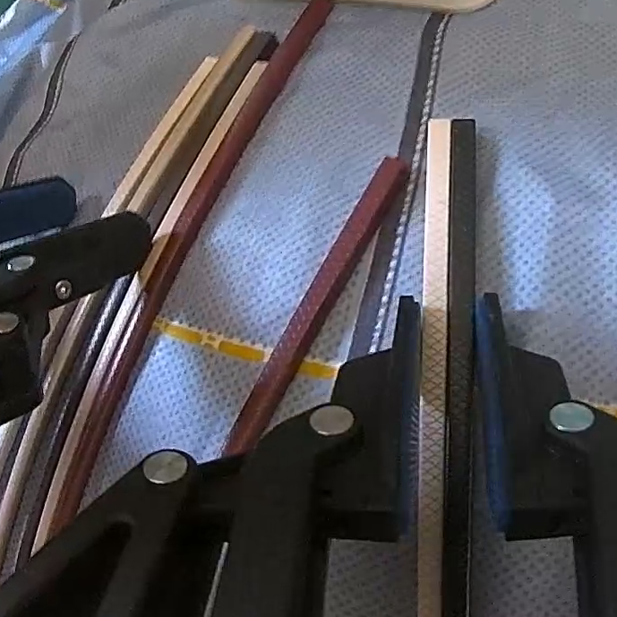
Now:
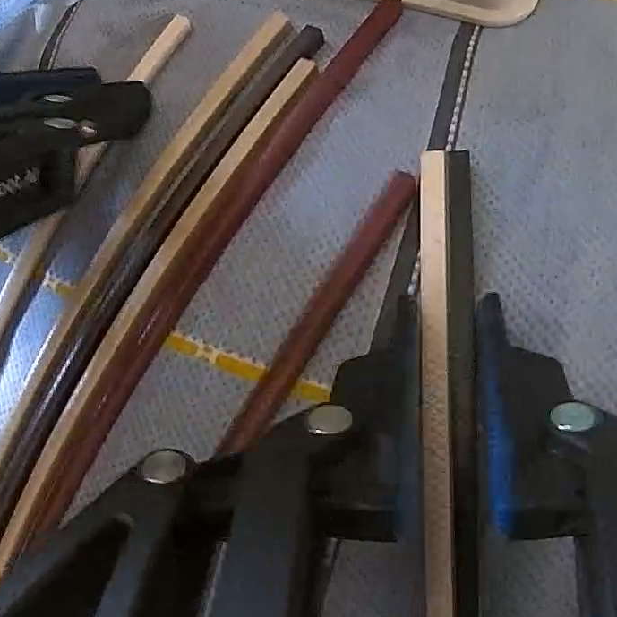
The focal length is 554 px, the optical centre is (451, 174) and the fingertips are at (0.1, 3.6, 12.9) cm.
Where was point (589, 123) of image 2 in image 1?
[560, 93]
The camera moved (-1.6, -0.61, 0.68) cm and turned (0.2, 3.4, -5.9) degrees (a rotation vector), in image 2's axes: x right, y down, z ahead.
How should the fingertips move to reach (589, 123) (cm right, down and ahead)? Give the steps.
Match in image 1: (560, 93)
Lens distortion: small
With the camera's turn undone = (560, 93) rotated by (-0.2, -3.4, 5.9) degrees = (534, 106)
Parallax in x = 534 - 589 = -55 px
Pixels from centre = 534 - 451 = 83 px
Depth = (focal length · move right - pixels from centre · move ahead) / parallax = (554 · (-1.6) - 83 · 0.68) / (-55) = (-886.4 - 56.44) / (-55) = -942.84 / (-55) = 17.1 cm
Right of the camera = (x - centre x) · depth / focal length = (589 - 451) · 17.1 / 554 = 4.3 cm
Down from the camera = (y - centre y) · depth / focal length = (123 - 174) · 17.1 / 554 = -1.6 cm
Offset = (right, down, depth) - fingertips = (4.3, -1.6, 17.1) - (0.1, 3.6, 12.9) = (4.2, -5.2, 4.2) cm
Between the fingers? no
